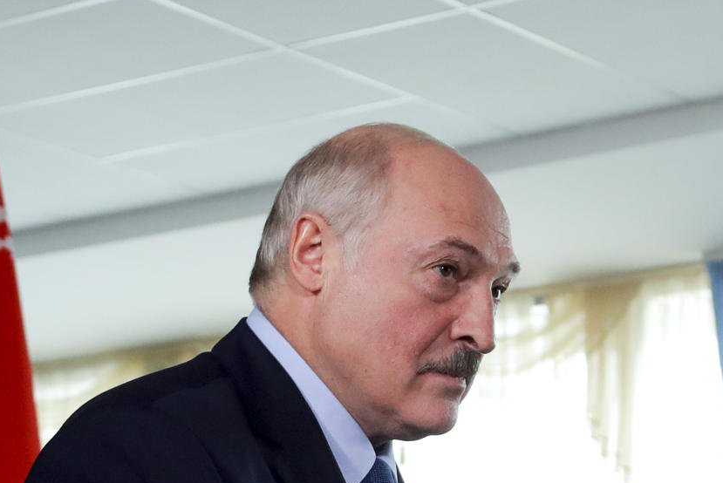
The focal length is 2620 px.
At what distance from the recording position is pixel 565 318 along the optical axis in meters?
12.9

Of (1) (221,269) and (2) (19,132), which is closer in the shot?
(2) (19,132)

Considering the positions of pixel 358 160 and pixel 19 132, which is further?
pixel 19 132

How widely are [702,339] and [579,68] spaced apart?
13.7ft

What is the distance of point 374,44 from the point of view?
304 inches

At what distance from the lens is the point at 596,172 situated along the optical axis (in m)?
9.54

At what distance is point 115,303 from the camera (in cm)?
1293

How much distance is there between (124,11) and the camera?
7171 mm

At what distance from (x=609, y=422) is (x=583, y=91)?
3.96 metres

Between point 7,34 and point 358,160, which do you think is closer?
point 358,160

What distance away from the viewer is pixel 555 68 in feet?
26.9

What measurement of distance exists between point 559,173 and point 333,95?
137 centimetres

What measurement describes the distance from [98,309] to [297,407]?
10.8 meters

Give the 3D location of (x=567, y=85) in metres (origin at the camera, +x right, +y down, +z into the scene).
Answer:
(0.67, -0.51, 8.52)

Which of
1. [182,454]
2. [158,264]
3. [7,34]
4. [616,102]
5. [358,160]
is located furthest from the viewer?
[158,264]

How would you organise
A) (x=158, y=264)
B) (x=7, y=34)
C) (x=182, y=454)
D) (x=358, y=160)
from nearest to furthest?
(x=182, y=454) < (x=358, y=160) < (x=7, y=34) < (x=158, y=264)

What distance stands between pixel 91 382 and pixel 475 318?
12.8m

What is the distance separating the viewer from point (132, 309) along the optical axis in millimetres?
13221

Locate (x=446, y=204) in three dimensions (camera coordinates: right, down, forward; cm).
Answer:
(8, -4, 248)

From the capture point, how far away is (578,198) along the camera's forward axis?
10.1 metres

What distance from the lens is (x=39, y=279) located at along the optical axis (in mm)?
11820

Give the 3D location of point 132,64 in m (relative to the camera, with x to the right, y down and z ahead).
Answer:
(-0.69, -0.53, 7.92)

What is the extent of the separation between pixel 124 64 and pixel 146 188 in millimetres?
2353
